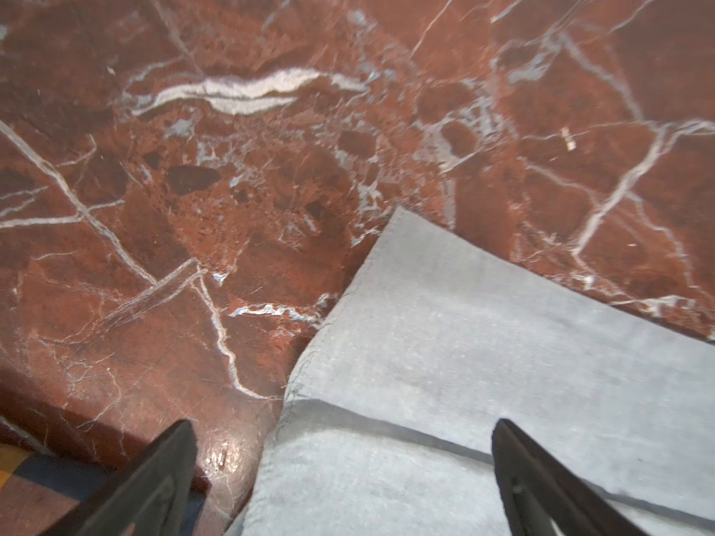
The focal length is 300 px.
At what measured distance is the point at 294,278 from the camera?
160 millimetres

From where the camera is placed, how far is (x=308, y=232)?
0.160 m

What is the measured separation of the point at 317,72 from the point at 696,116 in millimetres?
206

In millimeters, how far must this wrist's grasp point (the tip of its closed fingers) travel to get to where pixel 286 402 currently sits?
72

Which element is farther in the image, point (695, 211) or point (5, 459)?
point (695, 211)

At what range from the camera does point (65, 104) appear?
15.1 cm

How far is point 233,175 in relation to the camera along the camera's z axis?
15.7 cm

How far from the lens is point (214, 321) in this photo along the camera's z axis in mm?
157

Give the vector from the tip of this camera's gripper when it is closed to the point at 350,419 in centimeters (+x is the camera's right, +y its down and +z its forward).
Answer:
(0.1, 2.5, 6.7)

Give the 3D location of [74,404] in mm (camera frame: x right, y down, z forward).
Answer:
(-152, 68, 154)

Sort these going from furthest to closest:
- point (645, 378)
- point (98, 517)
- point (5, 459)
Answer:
point (645, 378) → point (5, 459) → point (98, 517)

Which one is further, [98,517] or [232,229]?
[232,229]

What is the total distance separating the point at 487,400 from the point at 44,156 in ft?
0.874

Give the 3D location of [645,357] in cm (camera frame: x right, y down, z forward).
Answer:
(15.5, 4.5, 17.0)

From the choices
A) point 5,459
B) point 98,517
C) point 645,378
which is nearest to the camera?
point 98,517

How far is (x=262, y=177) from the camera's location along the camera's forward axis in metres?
0.158

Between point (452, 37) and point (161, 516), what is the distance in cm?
22.3

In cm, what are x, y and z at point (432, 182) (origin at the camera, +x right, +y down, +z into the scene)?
(4.0, -4.3, 16.3)

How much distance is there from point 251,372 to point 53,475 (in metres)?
0.098

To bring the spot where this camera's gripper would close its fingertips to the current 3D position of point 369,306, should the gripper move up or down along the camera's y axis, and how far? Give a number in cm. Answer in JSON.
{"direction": "up", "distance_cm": 3.1}

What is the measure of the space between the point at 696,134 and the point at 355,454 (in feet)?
0.804

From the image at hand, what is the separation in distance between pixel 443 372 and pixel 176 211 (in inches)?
6.46

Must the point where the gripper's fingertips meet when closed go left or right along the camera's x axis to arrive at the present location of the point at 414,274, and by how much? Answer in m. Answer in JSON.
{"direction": "right", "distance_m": 0.035}

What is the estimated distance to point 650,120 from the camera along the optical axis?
0.170 m

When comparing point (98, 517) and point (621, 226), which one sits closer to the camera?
point (98, 517)

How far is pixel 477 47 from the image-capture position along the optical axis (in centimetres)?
16.4

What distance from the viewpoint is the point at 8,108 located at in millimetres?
150
